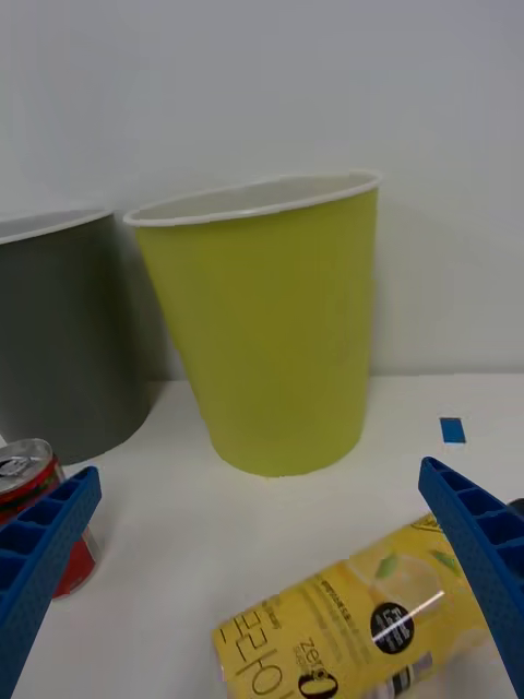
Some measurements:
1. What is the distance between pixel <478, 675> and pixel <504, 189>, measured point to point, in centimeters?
Straight line: 37.6 cm.
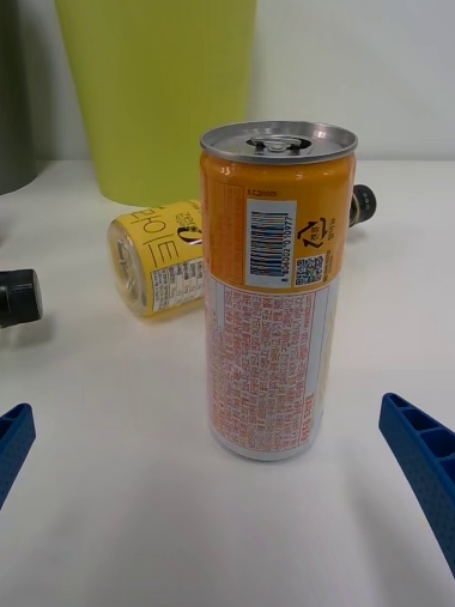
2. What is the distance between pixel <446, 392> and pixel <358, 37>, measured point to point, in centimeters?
Straight line: 44.3 cm.
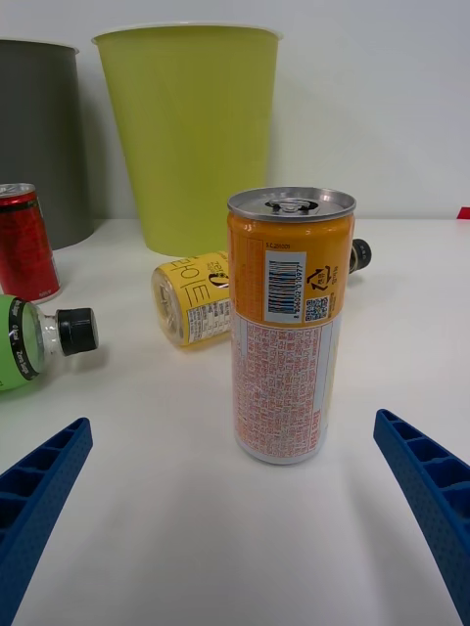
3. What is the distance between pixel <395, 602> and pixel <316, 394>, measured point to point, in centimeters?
Straight line: 8.4 cm.
